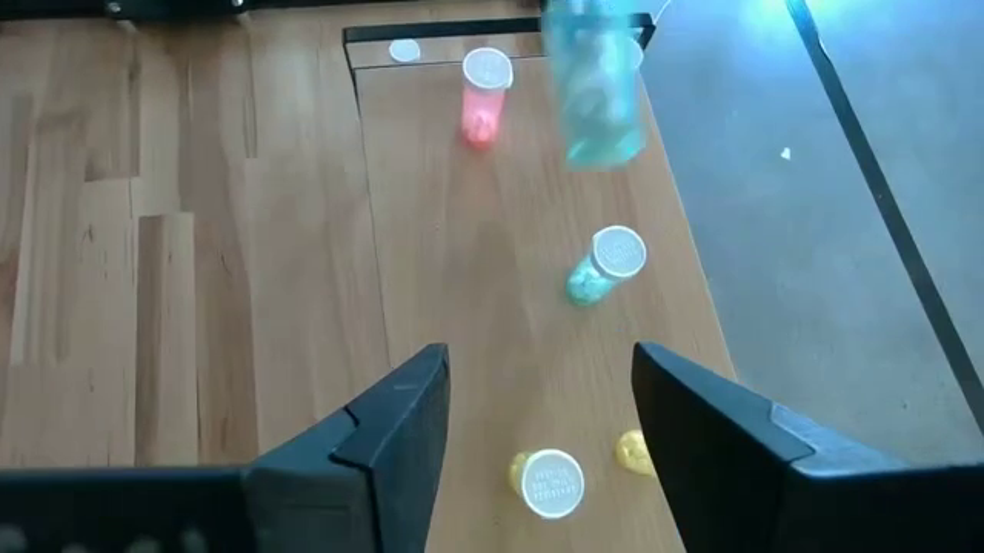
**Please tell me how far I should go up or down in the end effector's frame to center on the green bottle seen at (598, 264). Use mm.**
23 mm down

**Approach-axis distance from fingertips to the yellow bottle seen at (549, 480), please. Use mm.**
Approximately 65 mm

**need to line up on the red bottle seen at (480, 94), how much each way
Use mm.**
23 mm left, 53 mm up

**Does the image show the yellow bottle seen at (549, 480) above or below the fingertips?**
Below

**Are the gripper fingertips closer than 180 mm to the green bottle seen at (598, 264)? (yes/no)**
Yes

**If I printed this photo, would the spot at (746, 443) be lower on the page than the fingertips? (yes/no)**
Yes

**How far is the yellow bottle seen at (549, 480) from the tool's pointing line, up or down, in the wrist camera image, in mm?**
94 mm down

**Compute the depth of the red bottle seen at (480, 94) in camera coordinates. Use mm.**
Approximately 272 mm

